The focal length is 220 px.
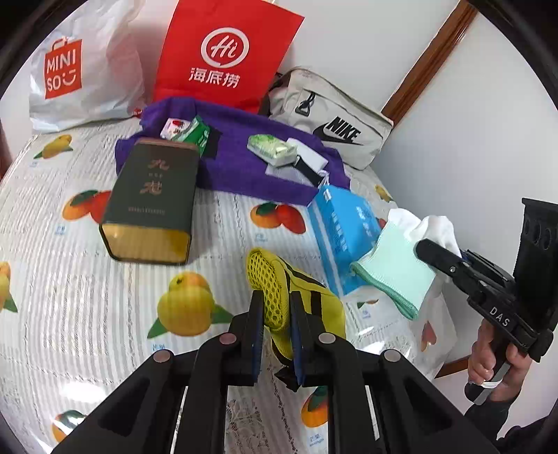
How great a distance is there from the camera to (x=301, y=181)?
356 millimetres

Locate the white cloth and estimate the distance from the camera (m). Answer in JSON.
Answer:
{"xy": [432, 227], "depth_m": 0.150}

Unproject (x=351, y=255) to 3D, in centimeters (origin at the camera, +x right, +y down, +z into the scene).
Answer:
(8.5, 1.4, 23.0)

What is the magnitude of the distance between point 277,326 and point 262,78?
0.420 m

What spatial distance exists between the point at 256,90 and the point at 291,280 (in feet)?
1.285

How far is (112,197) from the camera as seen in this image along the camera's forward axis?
13.5 cm

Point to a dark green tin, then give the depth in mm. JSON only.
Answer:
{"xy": [150, 199], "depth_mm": 149}

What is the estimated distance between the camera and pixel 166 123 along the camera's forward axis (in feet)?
0.933

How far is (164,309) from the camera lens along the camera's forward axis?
0.166 m

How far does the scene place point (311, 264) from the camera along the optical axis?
0.891 ft

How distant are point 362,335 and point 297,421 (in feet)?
0.441

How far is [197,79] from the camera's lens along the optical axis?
11.54 inches

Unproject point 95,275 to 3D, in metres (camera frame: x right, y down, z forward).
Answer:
(-0.170, 0.030, 0.148)

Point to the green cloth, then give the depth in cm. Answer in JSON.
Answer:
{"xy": [394, 272], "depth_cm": 14.9}

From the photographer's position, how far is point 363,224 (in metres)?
0.265

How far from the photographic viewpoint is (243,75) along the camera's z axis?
310 millimetres

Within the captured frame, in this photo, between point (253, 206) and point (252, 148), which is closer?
point (253, 206)

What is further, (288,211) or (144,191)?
(288,211)

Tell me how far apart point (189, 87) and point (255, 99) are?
137 millimetres

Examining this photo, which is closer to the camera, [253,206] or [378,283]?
[378,283]
